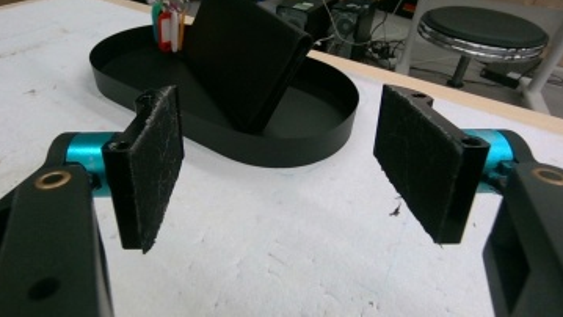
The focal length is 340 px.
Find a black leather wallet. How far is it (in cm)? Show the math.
Location: (246, 49)
Opposite edges: (213, 96), (263, 9)
Span in the image = sqrt((263 - 213)^2 + (96 - 9)^2) = 100 px
Real span ≈ 9.7 cm
Distance from the camera = focal length * real span / span in the image = 340 * 9.7 / 100 = 33.0 cm
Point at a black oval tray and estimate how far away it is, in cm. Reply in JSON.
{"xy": [278, 148], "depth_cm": 25.6}
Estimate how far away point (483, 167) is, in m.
0.076
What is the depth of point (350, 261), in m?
0.203
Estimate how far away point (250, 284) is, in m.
0.190
